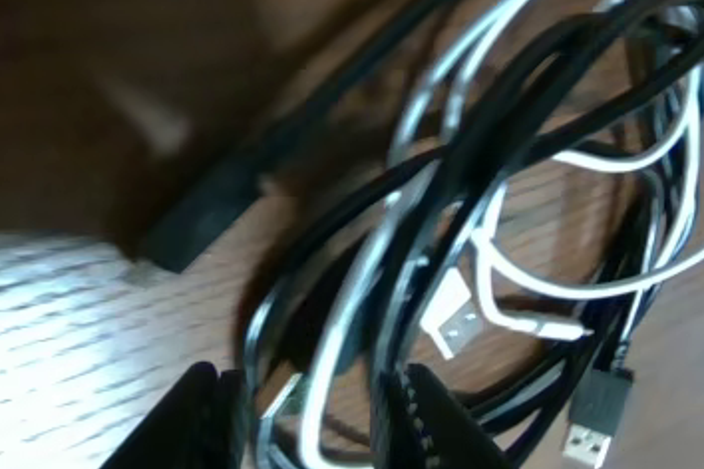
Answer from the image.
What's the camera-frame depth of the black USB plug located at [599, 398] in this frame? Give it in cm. 19 cm.
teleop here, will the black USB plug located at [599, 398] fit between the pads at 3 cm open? Yes.
